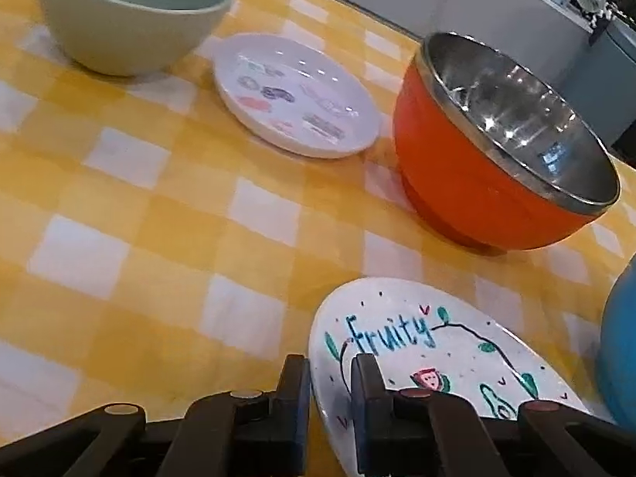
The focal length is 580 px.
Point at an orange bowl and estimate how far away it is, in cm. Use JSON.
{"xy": [499, 164], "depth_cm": 22.6}
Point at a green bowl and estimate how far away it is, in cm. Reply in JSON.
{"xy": [117, 10], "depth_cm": 19.8}
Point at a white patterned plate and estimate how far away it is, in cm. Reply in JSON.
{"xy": [426, 338], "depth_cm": 19.1}
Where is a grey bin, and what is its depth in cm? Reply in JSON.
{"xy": [611, 83], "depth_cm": 141.5}
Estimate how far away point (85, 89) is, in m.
0.232
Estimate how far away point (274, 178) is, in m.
0.253
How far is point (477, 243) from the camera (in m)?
0.291
